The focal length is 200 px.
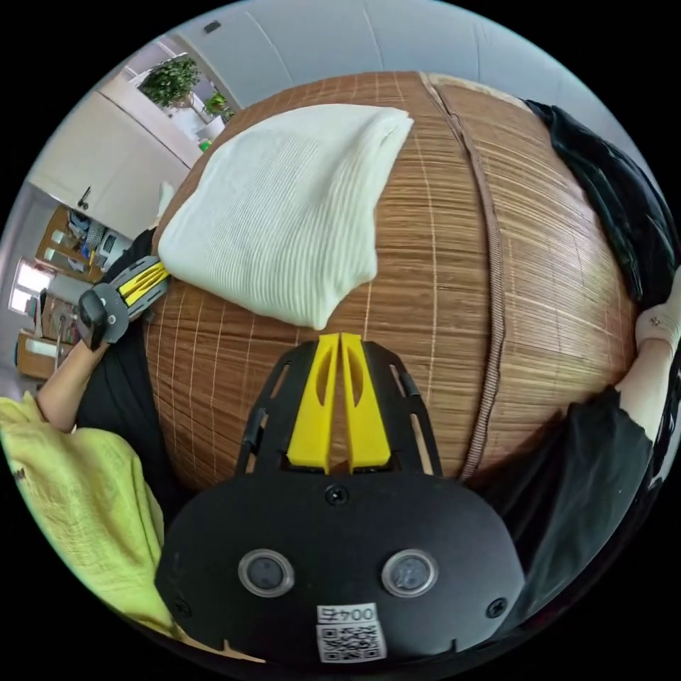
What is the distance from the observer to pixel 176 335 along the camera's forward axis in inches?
11.19

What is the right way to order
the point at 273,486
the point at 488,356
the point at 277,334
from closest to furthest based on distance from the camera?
1. the point at 273,486
2. the point at 488,356
3. the point at 277,334

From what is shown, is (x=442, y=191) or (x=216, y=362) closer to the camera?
(x=442, y=191)

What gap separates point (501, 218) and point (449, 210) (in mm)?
68

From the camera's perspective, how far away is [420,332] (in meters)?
0.18

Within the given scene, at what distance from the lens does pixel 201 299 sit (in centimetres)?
27.1

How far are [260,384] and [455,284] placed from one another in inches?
9.82

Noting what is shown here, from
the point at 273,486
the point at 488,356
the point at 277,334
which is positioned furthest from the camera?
the point at 277,334

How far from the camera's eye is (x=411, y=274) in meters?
0.19

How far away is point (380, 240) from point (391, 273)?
4.4 cm

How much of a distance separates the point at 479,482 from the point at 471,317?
172 millimetres

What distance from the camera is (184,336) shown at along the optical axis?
0.28m

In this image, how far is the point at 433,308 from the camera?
0.18 meters

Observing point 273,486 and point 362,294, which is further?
point 362,294

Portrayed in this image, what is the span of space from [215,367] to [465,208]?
0.39 m

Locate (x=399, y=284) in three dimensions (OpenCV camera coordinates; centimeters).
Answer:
(5.8, -6.3, 19.4)

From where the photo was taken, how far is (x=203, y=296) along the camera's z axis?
10.65 inches

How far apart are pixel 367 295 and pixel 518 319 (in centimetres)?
16.5

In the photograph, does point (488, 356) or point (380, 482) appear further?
point (488, 356)

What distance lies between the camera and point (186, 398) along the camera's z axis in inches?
10.47

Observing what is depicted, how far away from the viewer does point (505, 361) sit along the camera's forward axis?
6.06 inches

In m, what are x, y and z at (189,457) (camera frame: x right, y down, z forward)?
(-0.279, 0.202, 0.260)

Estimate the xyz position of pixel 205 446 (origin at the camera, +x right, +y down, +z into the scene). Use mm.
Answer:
(-221, 161, 248)
